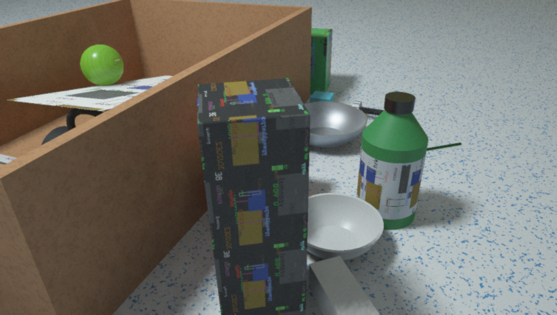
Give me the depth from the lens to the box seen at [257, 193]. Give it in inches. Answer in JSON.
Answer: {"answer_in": 11.1}
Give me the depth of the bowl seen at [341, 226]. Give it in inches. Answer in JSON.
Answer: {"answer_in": 18.2}
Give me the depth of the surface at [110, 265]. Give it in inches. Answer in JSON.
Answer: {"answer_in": 14.0}
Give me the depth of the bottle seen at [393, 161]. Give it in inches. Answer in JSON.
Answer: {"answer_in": 16.6}
